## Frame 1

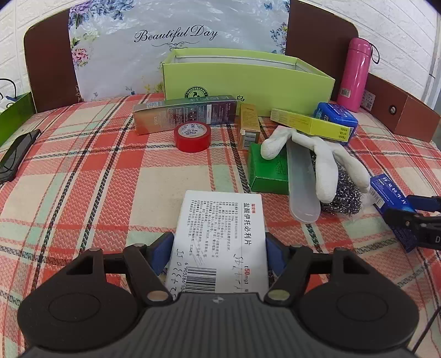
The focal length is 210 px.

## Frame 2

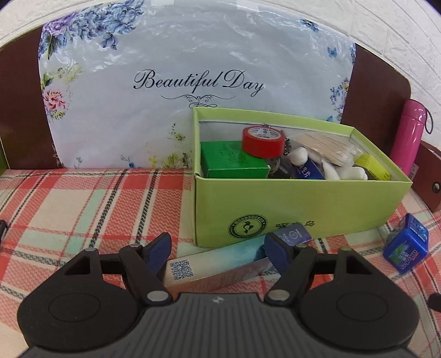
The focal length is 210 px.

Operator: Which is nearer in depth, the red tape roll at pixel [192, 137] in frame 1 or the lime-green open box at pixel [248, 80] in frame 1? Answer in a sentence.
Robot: Looking at the red tape roll at pixel [192, 137] in frame 1 and the lime-green open box at pixel [248, 80] in frame 1, what sits nearer the lens is the red tape roll.
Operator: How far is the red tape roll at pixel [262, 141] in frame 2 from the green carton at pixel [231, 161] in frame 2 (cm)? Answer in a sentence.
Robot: Going straight from the red tape roll at pixel [262, 141] in frame 2 to the green carton at pixel [231, 161] in frame 2 covers 4cm.
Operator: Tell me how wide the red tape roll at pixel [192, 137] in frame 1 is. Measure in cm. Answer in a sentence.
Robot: Measured across, the red tape roll at pixel [192, 137] in frame 1 comes to 4cm.
